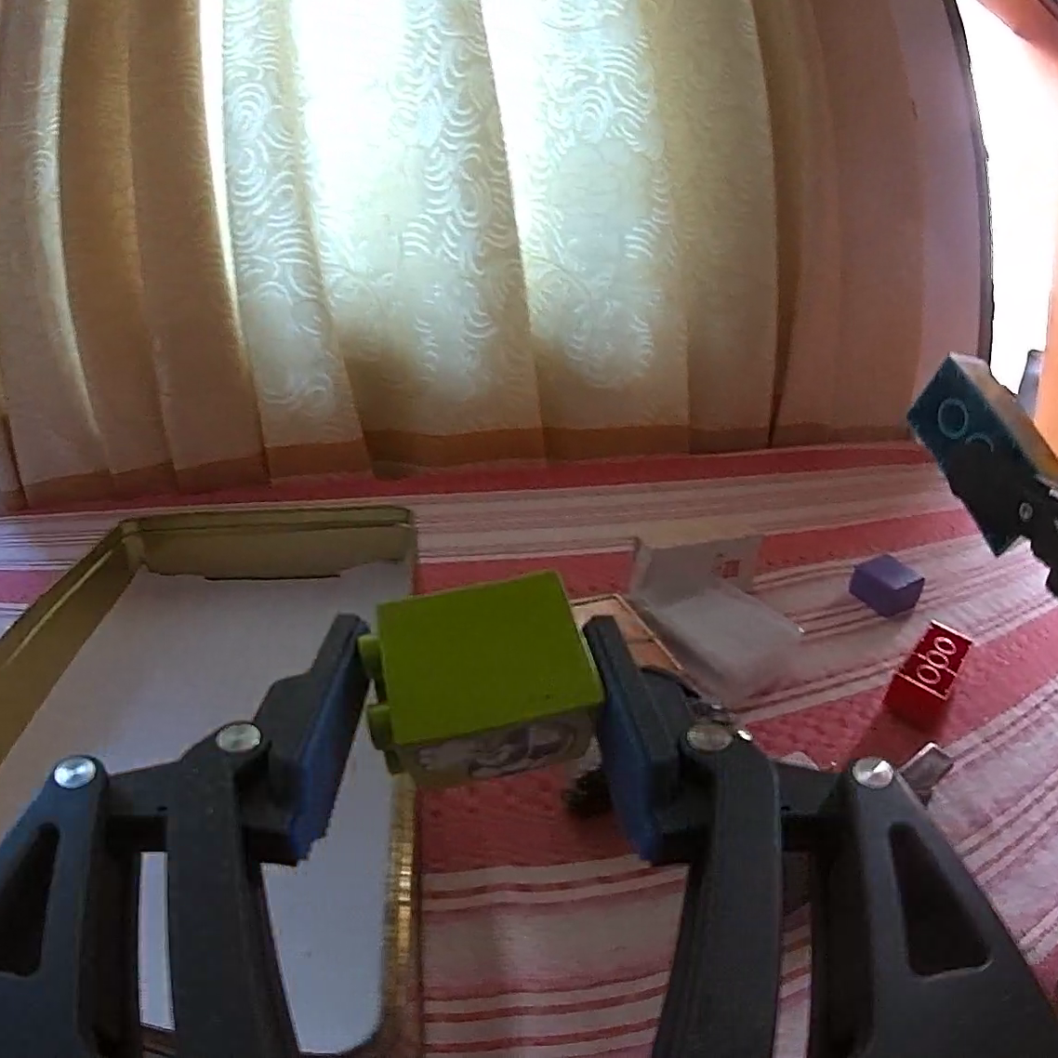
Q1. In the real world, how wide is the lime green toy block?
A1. The width across the lime green toy block works out to 1.6 in.

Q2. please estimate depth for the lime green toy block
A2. From the lens, the lime green toy block is about 3.9 in away.

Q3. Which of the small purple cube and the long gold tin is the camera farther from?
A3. Of the small purple cube and the long gold tin, the one with the larger depth is the small purple cube.

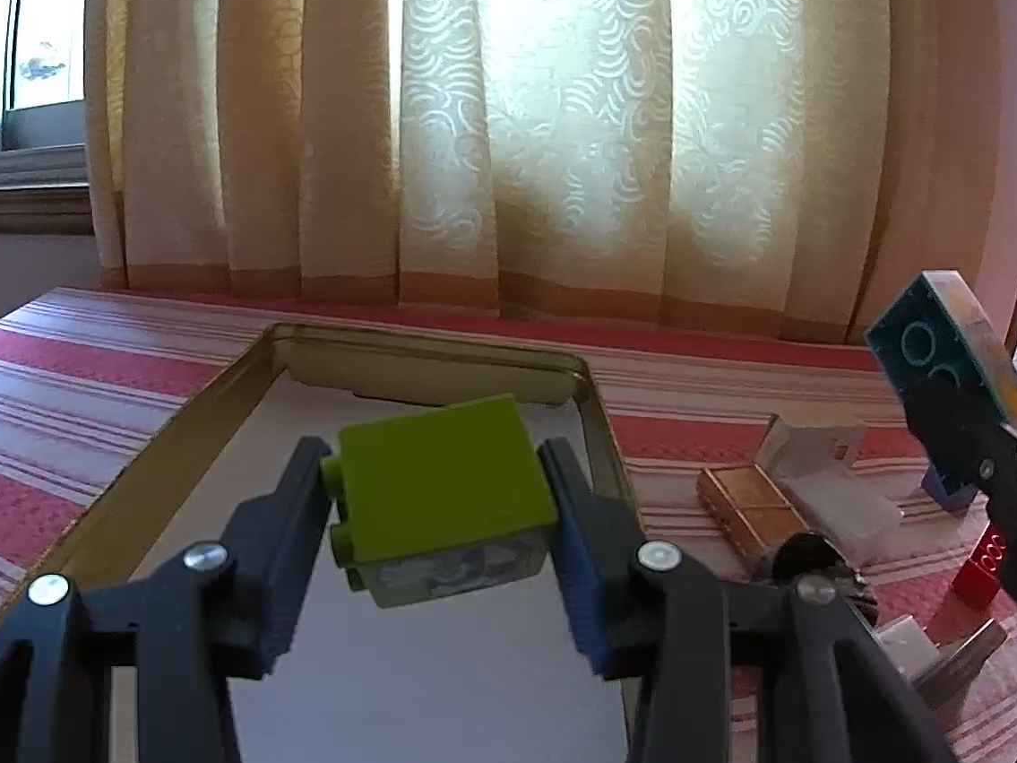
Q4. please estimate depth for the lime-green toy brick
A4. From the lens, the lime-green toy brick is about 3.9 in away.

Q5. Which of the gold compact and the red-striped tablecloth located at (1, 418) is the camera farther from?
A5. Of the gold compact and the red-striped tablecloth, the one with the larger depth is the red-striped tablecloth.

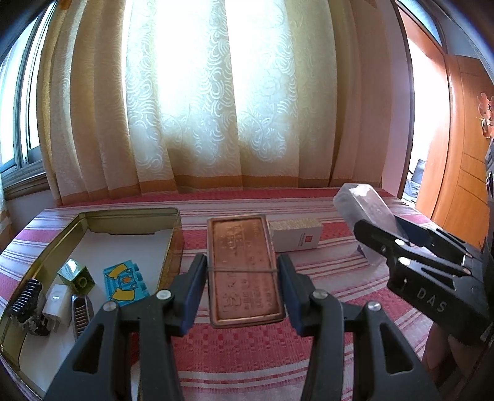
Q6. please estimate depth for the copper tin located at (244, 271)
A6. From the lens, the copper tin located at (244, 271) is about 4.2 in away.

